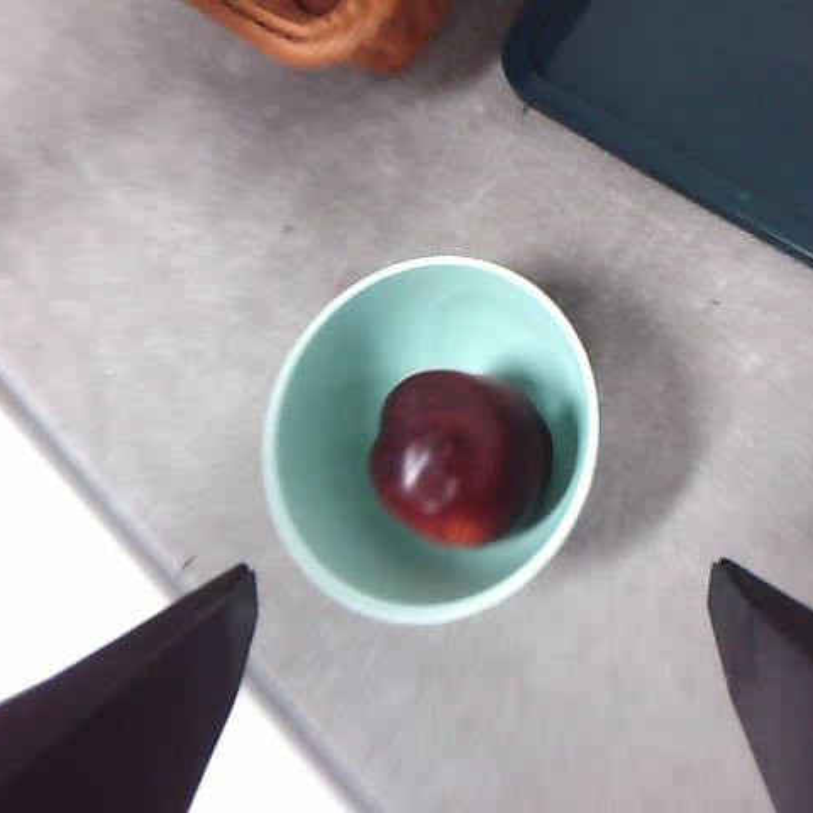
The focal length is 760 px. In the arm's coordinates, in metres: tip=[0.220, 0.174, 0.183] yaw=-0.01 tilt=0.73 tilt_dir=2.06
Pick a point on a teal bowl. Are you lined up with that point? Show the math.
Teal bowl: at (463, 314)
Where the gripper would land if lowered vertically: (663, 600)
Gap right in the picture ≈ -0.063 m
Gap up in the picture ≈ 0.103 m
Picture right, in the arm's axes = (cos(yaw), sin(yaw)) = (cos(-0.01), sin(-0.01)) = (1.000, -0.010)
Picture up, in the arm's axes = (-sin(yaw), cos(yaw)) = (0.010, 1.000)
Move = gap right × picture right + gap up × picture up = -0.063 × (1.000, -0.010) + 0.103 × (0.010, 1.000) = (-0.062, 0.104) m
Goal = tip + move = (0.220, 0.174) + (-0.062, 0.104) = (0.158, 0.278) m
Length of the move = √((-0.062)² + 0.104²) = 0.121 m
Lined up (within 0.02 m)? 0.121 ≥ 0.02, so no
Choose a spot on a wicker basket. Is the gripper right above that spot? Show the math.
Wicker basket: at (376, 34)
Where the gripper would land if lowered vertically: (663, 600)
Gap right in the picture ≈ -0.088 m
Gap up in the picture ≈ 0.209 m
Picture right, in the arm's axes = (cos(yaw), sin(yaw)) = (cos(-0.01), sin(-0.01)) = (1.000, -0.010)
Picture up, in the arm's axes = (-sin(yaw), cos(yaw)) = (0.010, 1.000)
Move = gap right × picture right + gap up × picture up = -0.088 × (1.000, -0.010) + 0.209 × (0.010, 1.000) = (-0.086, 0.210) m
Goal = tip + move = (0.220, 0.174) + (-0.086, 0.210) = (0.134, 0.384) m
Length of the move = √((-0.086)² + 0.210²) = 0.227 m
Lined up (within 0.02 m)? 0.227 ≥ 0.02, so no
